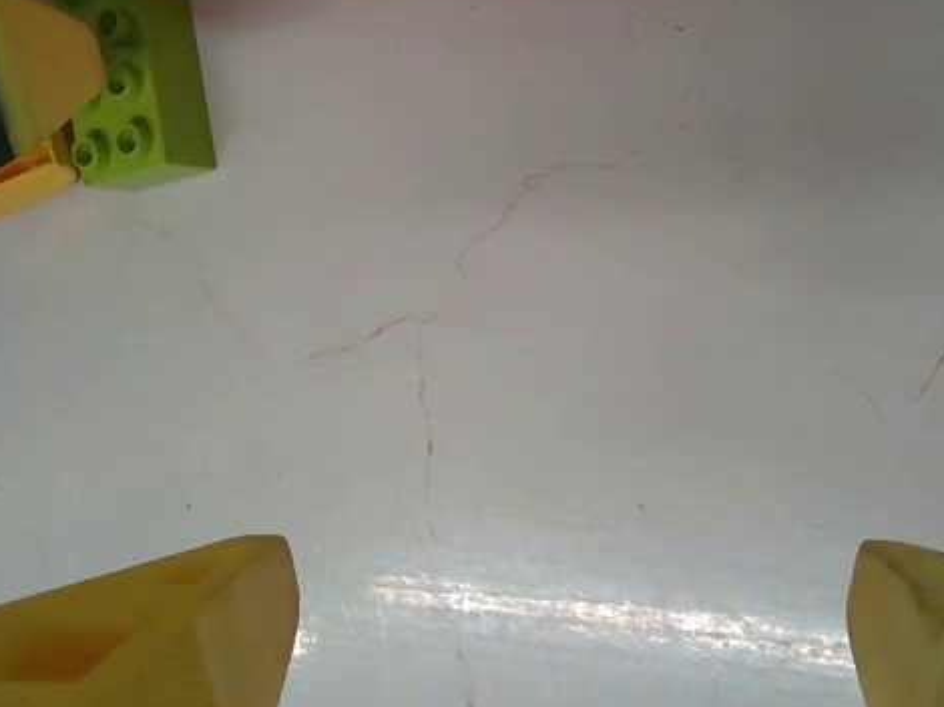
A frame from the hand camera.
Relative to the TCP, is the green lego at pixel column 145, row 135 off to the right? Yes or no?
No.
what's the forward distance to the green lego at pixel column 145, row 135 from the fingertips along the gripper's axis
5.5 in.
